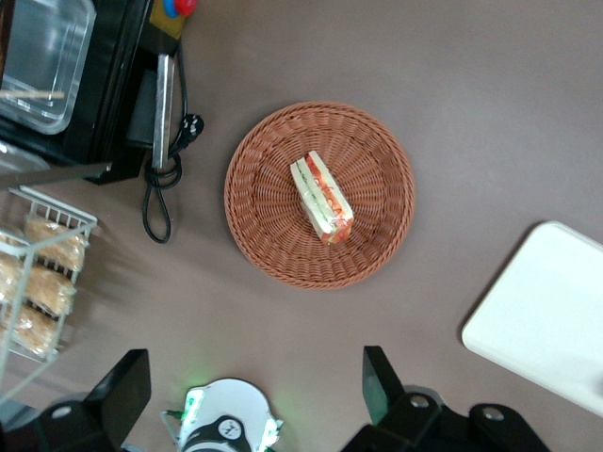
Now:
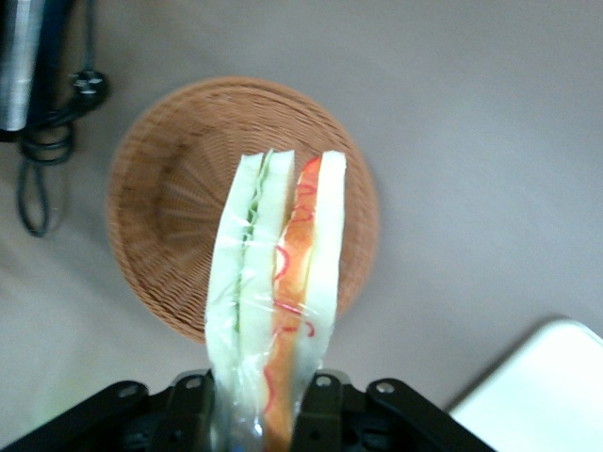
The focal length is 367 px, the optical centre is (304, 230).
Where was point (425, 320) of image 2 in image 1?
[453, 242]
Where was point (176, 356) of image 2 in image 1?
[280, 308]
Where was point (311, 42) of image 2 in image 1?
[343, 67]
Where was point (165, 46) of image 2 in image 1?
[239, 87]
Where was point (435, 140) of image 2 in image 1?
[439, 118]
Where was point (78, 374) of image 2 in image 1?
[207, 338]
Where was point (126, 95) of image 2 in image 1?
[215, 127]
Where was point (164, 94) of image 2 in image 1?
[243, 121]
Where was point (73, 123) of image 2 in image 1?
[179, 154]
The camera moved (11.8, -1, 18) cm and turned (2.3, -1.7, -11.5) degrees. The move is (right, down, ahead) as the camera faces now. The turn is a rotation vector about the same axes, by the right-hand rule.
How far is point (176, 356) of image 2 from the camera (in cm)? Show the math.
In image 1: (280, 308)
Lens distortion: small
Without the rotation = (280, 308) rotated by (-2.3, 1.7, 11.5) degrees = (274, 318)
Shift in x = 274 - 176 = 98 px
Pixels from centre = 274 - 304 = -30 px
Depth = (focal length * move right - pixels from centre * move ahead) / shift = (367 * 11.8 - (-30) * 18) / 98 = (4330.6 - (-540)) / 98 = 4870.6 / 98 = 49.7 cm
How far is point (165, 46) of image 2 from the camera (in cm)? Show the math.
In image 1: (239, 87)
Lens distortion: small
Without the rotation = (239, 87) rotated by (-2.3, 1.7, 11.5) degrees = (279, 95)
Shift in x = 279 - 165 = 114 px
Pixels from centre = 279 - 304 = -25 px
Depth = (focal length * move right - pixels from centre * move ahead) / shift = (367 * 11.8 - (-25) * 18) / 114 = (4330.6 - (-450)) / 114 = 4780.6 / 114 = 41.9 cm
